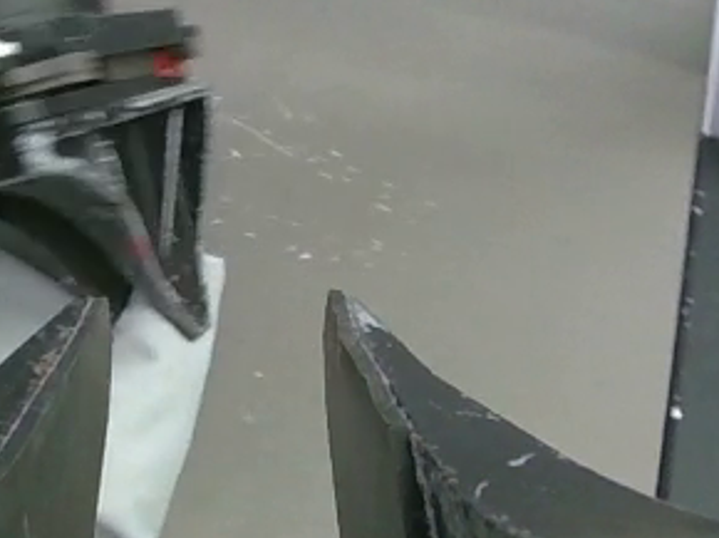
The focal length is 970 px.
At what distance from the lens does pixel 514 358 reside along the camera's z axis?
35.2 centimetres

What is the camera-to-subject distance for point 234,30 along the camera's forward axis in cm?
43.6

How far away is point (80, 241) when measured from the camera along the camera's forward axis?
27.5 cm

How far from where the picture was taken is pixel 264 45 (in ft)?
1.421

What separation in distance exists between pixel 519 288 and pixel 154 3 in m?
0.211

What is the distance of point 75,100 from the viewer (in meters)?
0.224

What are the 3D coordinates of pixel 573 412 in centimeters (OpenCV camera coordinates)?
(7.0, 4.7, 34.3)

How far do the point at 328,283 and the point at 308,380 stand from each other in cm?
4.2

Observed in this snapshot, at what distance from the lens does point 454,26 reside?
468 mm

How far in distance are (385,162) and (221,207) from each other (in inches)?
2.90

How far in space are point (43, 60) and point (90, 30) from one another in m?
0.018

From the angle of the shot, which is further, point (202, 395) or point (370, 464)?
point (202, 395)

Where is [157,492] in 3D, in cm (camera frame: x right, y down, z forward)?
(-6.1, 6.7, 29.0)

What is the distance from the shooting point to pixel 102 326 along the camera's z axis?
13.4cm

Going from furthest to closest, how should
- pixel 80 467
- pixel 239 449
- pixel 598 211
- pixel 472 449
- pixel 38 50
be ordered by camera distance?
pixel 598 211, pixel 239 449, pixel 38 50, pixel 80 467, pixel 472 449

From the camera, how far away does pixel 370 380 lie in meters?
0.109

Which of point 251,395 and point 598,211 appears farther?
point 598,211

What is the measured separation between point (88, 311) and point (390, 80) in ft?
1.042

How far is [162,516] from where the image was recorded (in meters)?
0.288

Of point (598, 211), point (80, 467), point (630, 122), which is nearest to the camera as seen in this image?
point (80, 467)

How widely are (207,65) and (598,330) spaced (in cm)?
19.4

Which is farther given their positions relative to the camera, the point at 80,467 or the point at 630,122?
the point at 630,122

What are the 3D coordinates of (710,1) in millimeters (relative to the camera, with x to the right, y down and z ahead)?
(178, -138, 518)
